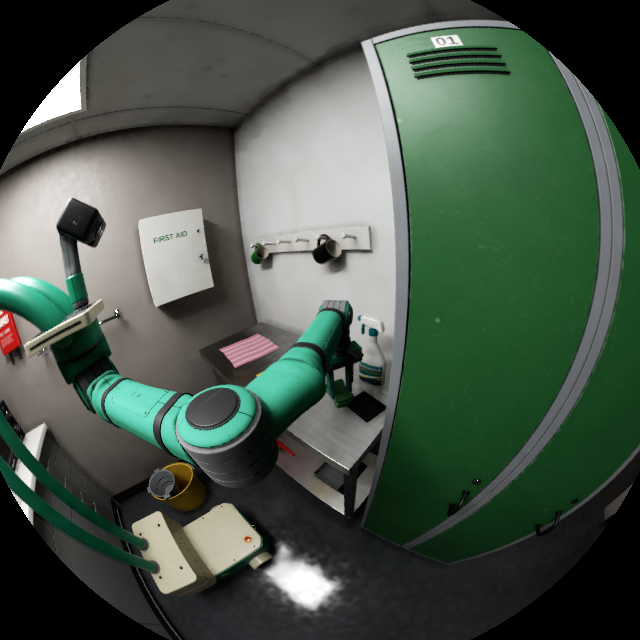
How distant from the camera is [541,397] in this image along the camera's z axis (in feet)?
0.54

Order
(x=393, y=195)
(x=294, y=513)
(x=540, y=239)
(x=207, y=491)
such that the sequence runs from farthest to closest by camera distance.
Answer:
(x=207, y=491)
(x=294, y=513)
(x=393, y=195)
(x=540, y=239)

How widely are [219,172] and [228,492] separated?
2.16 meters

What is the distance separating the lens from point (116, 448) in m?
0.76

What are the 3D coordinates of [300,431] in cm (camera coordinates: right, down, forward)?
(-6.1, 34.8, 60.1)

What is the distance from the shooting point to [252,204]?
3.710 ft

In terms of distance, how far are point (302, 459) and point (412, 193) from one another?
1.42 meters

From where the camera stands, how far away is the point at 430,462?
333 mm

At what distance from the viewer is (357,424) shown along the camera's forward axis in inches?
23.88

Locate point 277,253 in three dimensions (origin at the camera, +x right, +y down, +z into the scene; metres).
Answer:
(-0.237, -0.370, 1.132)

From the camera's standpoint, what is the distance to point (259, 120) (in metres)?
0.83

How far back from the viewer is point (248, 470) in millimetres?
174

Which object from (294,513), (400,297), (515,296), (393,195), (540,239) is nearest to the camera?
(540,239)

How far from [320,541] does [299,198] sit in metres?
1.84

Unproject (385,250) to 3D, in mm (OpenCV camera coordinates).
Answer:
(239, -254, 726)

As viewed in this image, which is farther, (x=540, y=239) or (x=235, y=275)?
(x=235, y=275)

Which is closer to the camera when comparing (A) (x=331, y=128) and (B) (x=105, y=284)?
(A) (x=331, y=128)

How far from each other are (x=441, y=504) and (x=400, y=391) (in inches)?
15.95

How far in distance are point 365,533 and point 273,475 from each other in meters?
0.75

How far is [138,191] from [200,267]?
62.5cm

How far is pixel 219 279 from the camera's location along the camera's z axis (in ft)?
4.14

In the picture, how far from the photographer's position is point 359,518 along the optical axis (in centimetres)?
86.6

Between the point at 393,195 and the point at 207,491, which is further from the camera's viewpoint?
the point at 207,491
